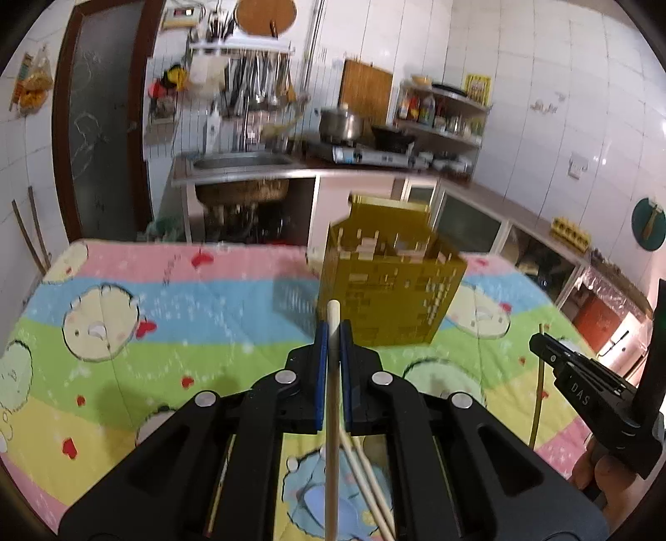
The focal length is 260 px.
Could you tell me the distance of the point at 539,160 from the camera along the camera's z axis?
1.299 meters

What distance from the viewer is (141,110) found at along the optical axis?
0.882 metres

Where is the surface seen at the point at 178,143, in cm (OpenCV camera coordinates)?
(-84.5, -66.8, 111.1)

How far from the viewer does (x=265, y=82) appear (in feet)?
3.689

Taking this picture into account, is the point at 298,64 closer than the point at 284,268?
No

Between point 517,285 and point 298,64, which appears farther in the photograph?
point 298,64

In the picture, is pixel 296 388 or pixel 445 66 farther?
pixel 445 66

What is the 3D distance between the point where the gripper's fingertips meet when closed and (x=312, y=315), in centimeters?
20.6

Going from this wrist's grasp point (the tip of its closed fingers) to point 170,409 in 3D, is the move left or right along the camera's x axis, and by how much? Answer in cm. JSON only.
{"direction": "left", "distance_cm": 15.8}

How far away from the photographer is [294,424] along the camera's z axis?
62 millimetres

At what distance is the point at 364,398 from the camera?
0.228 feet

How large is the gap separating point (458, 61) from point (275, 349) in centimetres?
257.0

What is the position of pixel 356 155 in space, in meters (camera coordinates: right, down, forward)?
(0.117, -0.546, 1.200)

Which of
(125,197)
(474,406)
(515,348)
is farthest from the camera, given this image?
(125,197)

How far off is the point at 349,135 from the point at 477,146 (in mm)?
1204

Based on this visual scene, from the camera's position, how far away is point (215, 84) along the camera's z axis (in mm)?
955

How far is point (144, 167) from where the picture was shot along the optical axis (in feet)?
3.504

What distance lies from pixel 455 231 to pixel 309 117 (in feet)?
3.869

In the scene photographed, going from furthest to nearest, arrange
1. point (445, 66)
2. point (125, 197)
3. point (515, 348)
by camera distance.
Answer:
point (445, 66) > point (125, 197) > point (515, 348)

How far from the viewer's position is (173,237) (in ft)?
3.554

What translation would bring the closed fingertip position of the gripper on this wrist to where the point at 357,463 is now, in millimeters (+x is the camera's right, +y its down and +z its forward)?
(22, 143, 49)

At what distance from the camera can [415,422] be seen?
56 millimetres

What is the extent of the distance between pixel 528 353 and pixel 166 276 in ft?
1.899

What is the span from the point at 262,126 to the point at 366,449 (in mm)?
1522

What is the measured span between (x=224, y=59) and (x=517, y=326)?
4.992ft

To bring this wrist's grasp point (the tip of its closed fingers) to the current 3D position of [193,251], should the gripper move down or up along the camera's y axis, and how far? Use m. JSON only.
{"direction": "up", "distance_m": 0.059}

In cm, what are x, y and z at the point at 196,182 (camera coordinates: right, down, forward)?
(-49.1, -29.7, 79.8)
